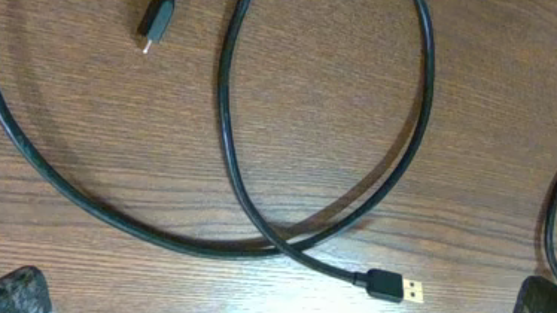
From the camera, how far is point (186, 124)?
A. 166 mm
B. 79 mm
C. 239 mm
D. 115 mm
C.
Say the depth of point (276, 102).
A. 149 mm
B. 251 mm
B.
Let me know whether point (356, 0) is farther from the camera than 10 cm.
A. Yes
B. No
A.
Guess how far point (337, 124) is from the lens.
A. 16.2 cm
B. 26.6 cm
B.
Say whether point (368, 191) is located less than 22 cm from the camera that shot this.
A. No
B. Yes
A.
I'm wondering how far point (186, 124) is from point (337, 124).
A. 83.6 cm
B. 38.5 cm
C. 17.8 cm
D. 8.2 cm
D.
